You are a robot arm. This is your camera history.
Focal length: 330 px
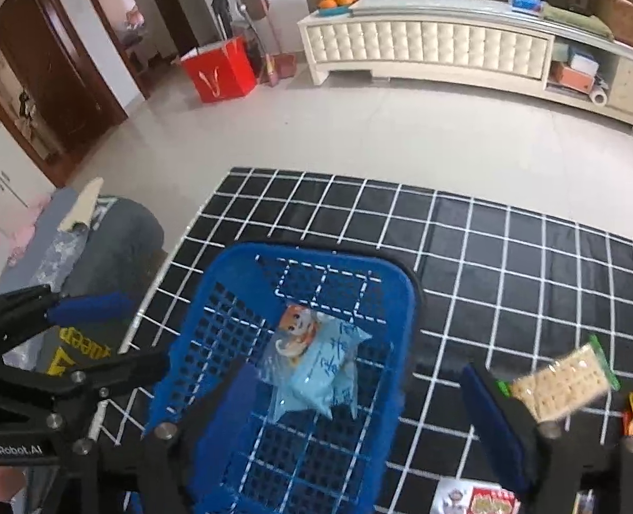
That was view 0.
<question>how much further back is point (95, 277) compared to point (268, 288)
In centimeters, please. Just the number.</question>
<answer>26.8</answer>
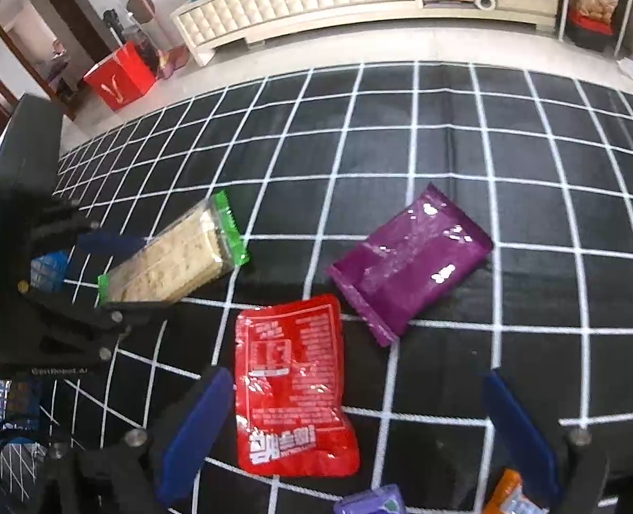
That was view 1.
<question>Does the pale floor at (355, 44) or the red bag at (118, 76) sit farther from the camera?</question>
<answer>red bag</answer>
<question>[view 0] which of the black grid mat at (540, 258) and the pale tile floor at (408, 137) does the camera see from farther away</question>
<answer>pale tile floor</answer>
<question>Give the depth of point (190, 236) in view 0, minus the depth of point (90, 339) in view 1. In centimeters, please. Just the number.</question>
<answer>34.6</answer>
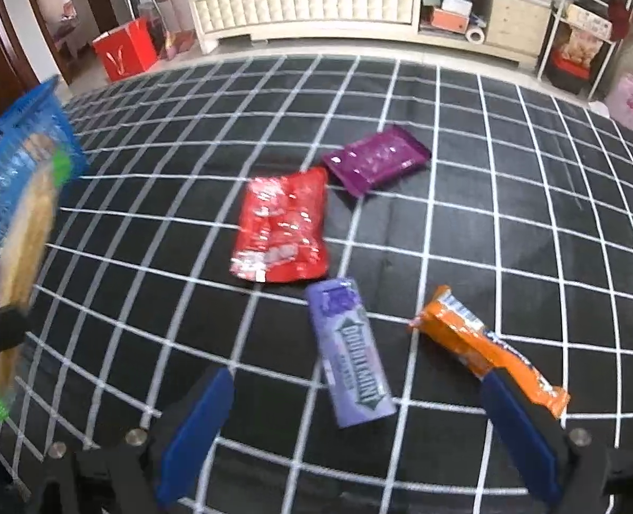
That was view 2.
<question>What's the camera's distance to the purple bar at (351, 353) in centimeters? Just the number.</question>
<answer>15.6</answer>
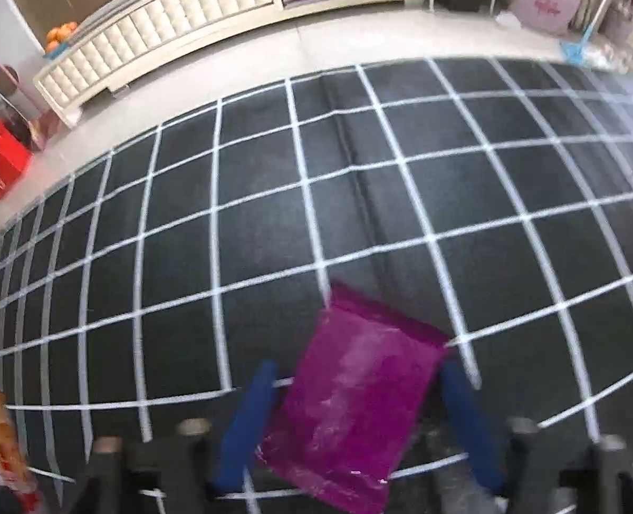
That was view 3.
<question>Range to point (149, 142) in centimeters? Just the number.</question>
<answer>21.7</answer>
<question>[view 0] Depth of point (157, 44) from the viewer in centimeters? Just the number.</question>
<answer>287.1</answer>
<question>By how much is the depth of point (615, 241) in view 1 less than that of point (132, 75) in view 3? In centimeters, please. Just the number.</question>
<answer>95.7</answer>
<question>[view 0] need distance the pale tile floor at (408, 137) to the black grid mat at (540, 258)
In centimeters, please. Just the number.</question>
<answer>94.8</answer>
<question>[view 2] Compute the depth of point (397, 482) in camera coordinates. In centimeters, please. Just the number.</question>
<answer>13.6</answer>
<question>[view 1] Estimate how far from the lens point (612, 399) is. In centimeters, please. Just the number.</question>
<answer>9.9</answer>
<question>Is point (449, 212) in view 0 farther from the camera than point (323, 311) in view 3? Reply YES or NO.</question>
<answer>YES.</answer>
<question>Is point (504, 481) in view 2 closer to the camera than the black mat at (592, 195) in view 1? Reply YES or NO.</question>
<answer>YES.</answer>
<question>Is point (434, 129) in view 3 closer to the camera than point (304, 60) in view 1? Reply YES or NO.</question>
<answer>YES.</answer>
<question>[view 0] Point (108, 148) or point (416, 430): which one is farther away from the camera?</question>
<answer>point (108, 148)</answer>
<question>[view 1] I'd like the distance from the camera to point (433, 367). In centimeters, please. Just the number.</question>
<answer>14.2</answer>
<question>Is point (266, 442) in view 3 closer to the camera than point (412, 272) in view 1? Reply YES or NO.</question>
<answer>YES.</answer>
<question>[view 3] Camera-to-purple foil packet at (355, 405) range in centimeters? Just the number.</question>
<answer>11.1</answer>
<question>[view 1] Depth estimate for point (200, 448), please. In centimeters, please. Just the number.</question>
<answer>7.9</answer>
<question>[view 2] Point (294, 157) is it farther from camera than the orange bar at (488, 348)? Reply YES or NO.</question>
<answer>YES.</answer>
